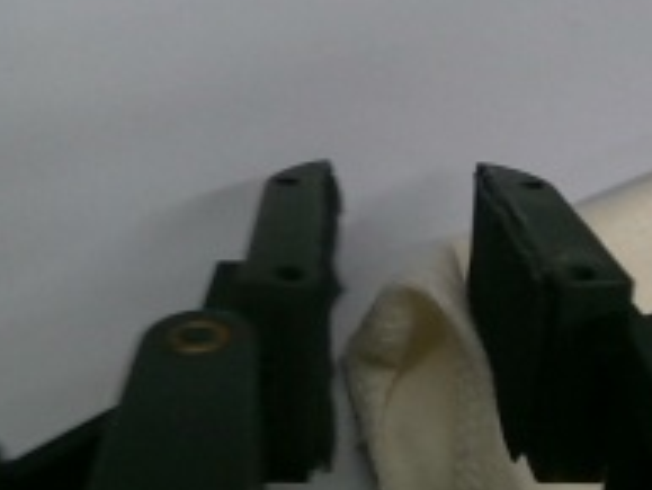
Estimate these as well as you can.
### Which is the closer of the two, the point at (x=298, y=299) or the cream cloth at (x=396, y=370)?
The point at (x=298, y=299).

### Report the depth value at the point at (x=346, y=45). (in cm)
Roughly 12.7 centimeters.

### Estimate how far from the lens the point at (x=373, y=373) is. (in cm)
Roughly 9.5 centimeters.

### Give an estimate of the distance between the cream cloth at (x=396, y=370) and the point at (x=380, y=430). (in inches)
Roughly 0.3 inches.

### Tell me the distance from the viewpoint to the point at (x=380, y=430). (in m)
Roughly 0.093 meters.

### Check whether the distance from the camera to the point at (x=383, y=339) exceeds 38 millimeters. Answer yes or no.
Yes.

